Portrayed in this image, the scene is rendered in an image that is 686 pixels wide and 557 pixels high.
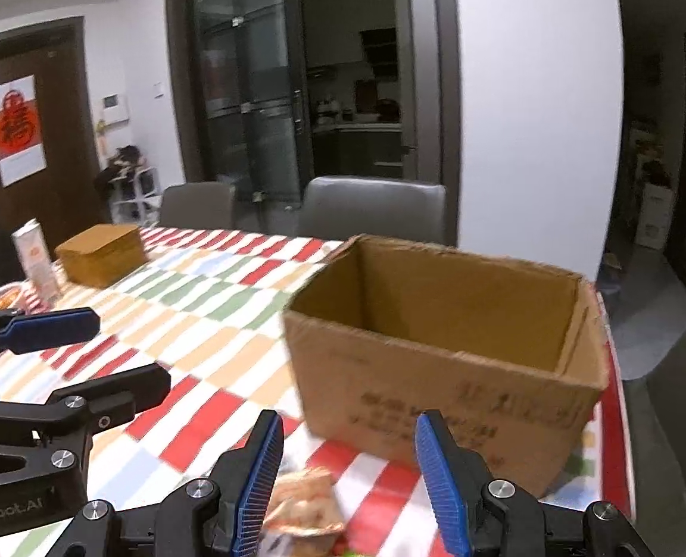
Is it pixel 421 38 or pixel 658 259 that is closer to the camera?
pixel 421 38

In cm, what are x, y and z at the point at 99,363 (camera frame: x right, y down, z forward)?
(-36.9, 11.8, 45.6)

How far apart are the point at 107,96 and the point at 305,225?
6.738ft

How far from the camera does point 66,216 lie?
72.60 inches

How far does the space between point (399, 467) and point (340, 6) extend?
158.11 inches

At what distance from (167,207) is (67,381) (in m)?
0.774

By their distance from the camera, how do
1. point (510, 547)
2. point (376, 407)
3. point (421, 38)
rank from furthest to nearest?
point (421, 38) → point (376, 407) → point (510, 547)

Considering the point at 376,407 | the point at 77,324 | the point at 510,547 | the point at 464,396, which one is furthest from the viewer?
the point at 376,407

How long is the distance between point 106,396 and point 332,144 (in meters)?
3.750

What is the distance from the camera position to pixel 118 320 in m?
0.563

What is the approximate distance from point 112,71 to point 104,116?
1.081 ft

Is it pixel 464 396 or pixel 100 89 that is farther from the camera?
pixel 100 89

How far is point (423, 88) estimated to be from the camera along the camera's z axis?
137.3 cm

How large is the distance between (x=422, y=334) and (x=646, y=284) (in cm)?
259.1

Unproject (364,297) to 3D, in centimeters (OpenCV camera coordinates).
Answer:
(2.4, 2.1, 40.2)

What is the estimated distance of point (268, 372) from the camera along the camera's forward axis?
16.71 inches

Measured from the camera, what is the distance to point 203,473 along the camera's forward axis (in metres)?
0.291

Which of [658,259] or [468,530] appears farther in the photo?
[658,259]

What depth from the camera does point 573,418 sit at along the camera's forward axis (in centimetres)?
18.3

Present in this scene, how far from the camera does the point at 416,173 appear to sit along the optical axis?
5.417ft

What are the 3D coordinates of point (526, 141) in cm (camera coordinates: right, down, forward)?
(64.2, -50.6, 113.1)

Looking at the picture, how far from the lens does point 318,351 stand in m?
0.262

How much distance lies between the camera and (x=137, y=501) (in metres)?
0.261
